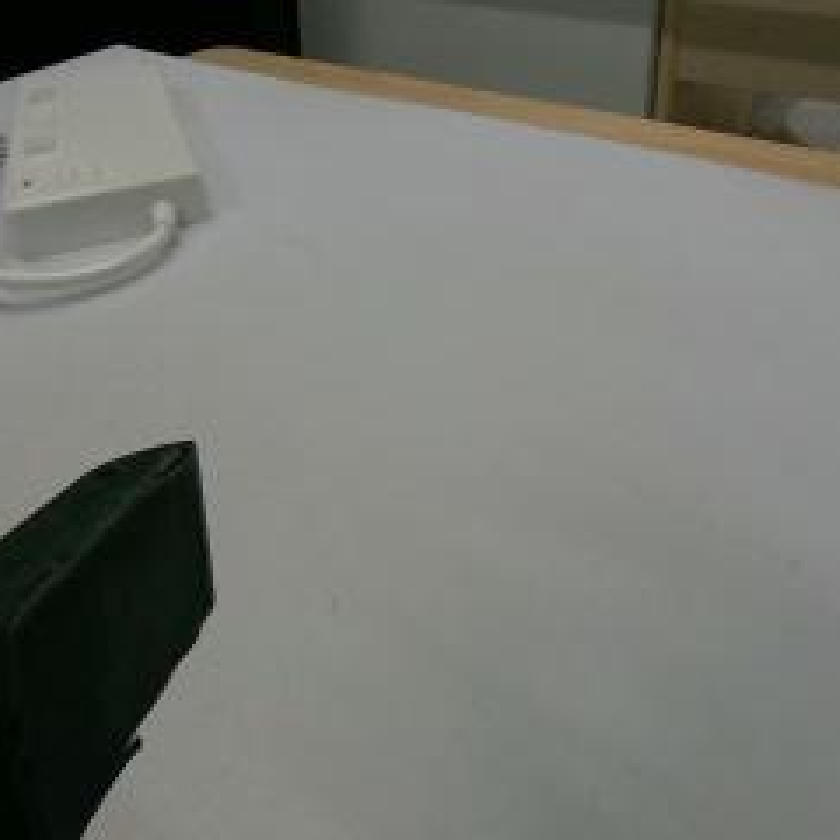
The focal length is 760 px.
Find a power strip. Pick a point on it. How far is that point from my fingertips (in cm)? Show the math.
Where the fingertips would meet: pixel (545, 463), depth ~ 11.2 cm
Power strip: pixel (103, 162), depth ~ 36.4 cm
Forward = object depth - fingertip depth = 36.4 - 11.2 = 25.2 cm
Right of the fingertips ~ -19.2 cm
Down from the fingertips ~ -13.0 cm
Straight-line distance = sqrt(forward**2 + right**2 + down**2) = sqrt(25.2**2 + (-19.2)**2 + (-13.0)**2) = 34.2 cm
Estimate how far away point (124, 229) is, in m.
0.352
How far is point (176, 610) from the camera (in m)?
0.085
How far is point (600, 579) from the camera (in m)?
0.196
